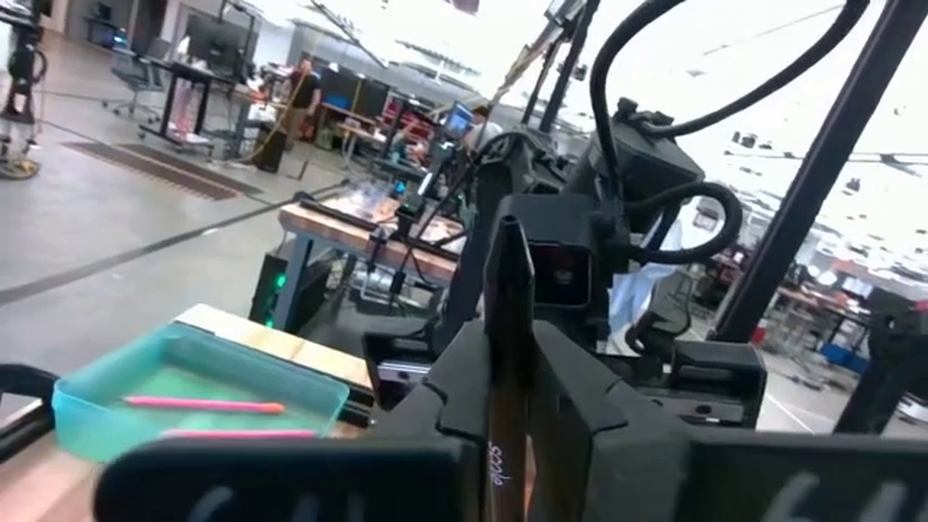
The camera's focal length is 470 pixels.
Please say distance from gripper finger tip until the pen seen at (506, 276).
Approx. 25 millimetres

